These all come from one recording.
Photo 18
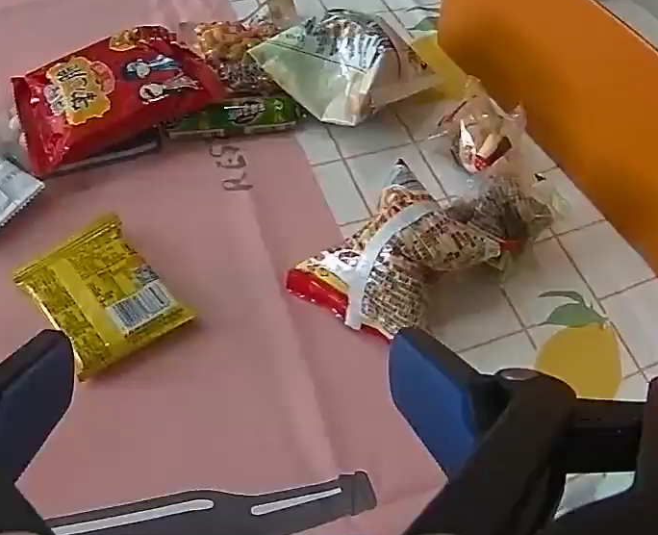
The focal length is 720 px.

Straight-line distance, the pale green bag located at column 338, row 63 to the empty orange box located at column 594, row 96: 15.8 centimetres.
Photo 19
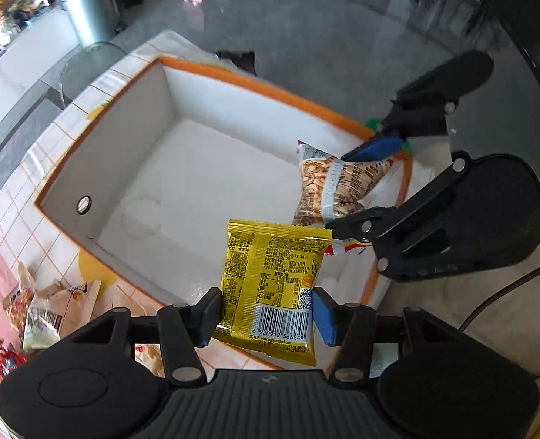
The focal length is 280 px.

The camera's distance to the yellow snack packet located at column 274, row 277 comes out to 14.1 centimetres.
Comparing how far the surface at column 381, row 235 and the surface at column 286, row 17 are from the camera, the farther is the surface at column 286, row 17.
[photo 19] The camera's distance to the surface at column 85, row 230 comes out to 26.8 centimetres.
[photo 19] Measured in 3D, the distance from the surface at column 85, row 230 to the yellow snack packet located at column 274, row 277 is 25.1 centimetres.
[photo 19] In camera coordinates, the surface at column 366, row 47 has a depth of 107.2 centimetres.
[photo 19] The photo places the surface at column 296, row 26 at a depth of 110.1 centimetres.
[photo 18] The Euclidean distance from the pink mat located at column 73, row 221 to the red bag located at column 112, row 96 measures 8.0 centimetres.
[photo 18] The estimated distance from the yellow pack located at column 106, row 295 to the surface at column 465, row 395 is 28.4 centimetres.
